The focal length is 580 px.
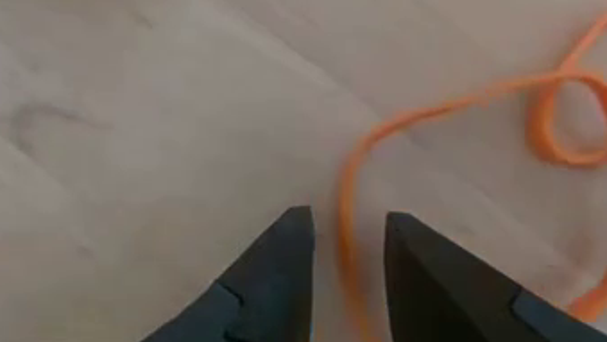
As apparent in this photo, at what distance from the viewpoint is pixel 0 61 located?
108 millimetres

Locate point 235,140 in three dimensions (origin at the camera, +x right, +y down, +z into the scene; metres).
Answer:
(-0.013, -0.006, 0.112)

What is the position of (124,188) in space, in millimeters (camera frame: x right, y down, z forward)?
(-34, 3, 110)

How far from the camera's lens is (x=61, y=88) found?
10.9 centimetres

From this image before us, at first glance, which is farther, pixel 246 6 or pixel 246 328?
pixel 246 6

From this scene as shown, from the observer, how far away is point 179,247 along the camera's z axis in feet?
0.362

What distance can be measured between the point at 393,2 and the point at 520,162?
0.134 feet

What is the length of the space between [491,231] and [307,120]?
0.042 m

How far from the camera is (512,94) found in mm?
117

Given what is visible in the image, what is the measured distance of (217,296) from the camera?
0.232ft

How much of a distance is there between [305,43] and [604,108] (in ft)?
0.203

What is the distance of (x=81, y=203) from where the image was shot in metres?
0.109

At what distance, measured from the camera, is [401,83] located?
0.115 metres

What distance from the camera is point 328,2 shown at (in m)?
0.114

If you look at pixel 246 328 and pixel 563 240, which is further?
pixel 563 240

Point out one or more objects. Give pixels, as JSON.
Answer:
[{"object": "orange band", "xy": [582, 147]}]

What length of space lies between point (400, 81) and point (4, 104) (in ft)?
0.250
